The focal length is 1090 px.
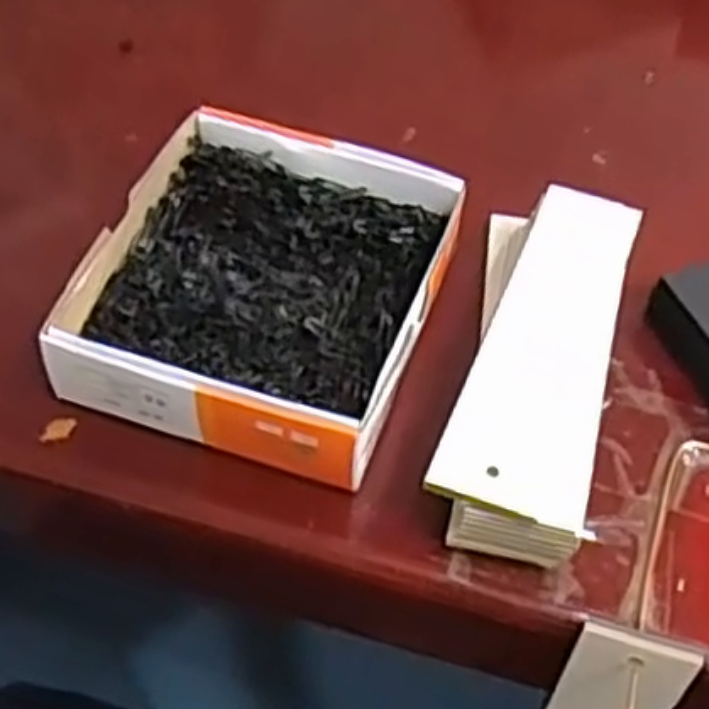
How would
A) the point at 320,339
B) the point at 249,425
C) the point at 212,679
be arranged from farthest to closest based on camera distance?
the point at 212,679, the point at 320,339, the point at 249,425

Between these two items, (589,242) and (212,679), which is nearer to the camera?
(589,242)

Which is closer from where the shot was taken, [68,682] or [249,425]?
[249,425]

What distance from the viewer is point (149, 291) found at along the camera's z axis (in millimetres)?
346

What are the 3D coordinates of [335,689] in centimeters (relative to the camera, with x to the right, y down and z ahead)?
(-1.7, 30.6, 100.4)

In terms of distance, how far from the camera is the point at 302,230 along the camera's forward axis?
14.33 inches

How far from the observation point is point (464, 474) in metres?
0.295

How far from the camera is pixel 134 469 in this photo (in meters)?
0.334

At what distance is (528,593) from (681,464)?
68mm

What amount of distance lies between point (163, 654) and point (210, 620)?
0.177 feet

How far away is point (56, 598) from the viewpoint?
3.442 feet

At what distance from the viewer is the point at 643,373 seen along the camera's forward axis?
0.356 m

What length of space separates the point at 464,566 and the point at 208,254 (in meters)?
0.131

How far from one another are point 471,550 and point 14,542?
83.1 cm

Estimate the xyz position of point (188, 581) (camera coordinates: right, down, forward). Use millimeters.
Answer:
(-158, 216, 1051)

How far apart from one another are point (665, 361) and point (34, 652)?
33.04 inches

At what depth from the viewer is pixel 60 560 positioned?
3.461ft

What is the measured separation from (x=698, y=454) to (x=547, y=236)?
8.3cm

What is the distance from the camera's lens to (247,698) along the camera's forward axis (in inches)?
40.22

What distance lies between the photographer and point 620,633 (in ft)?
0.963

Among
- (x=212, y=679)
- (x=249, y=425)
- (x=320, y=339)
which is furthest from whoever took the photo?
(x=212, y=679)

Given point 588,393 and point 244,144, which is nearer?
point 588,393

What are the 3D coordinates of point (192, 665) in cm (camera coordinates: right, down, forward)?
(-15.2, 29.2, 103.6)
